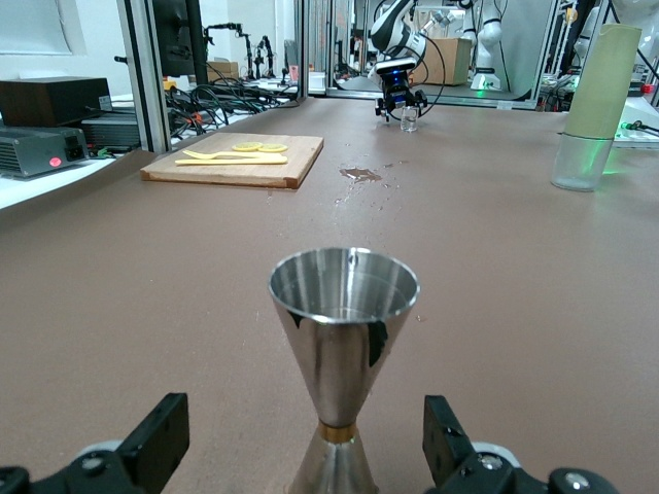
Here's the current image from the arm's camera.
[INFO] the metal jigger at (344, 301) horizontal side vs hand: right
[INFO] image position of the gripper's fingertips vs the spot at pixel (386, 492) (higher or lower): higher
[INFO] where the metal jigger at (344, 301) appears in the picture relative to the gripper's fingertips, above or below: above
